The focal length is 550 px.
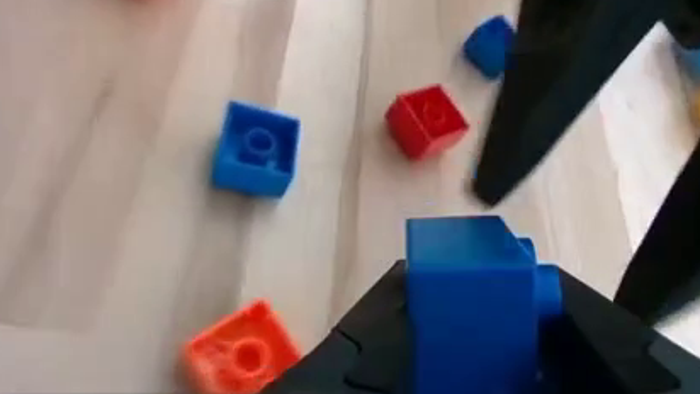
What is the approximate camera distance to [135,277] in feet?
0.714

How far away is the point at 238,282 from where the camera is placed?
9.07 inches

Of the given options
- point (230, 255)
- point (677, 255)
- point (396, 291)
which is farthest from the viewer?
point (230, 255)

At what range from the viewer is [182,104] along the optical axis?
0.862 feet

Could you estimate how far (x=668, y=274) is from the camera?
13.2cm

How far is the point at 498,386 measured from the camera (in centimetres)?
7.9

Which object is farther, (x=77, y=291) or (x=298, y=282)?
(x=298, y=282)

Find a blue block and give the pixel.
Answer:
(471, 325)

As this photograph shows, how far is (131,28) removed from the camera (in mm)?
274

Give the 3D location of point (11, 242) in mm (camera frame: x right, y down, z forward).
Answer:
(-117, 16, 209)

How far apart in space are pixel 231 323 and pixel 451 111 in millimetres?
166

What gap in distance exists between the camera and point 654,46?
1.597 feet

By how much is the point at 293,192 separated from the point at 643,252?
0.522 feet

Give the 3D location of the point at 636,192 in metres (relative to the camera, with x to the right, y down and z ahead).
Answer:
(0.201, -0.003, 0.363)

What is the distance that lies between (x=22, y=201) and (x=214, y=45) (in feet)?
0.382

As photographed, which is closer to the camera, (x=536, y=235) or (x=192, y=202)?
(x=192, y=202)

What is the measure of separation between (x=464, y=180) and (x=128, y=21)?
0.186m

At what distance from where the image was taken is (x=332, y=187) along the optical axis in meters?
0.270
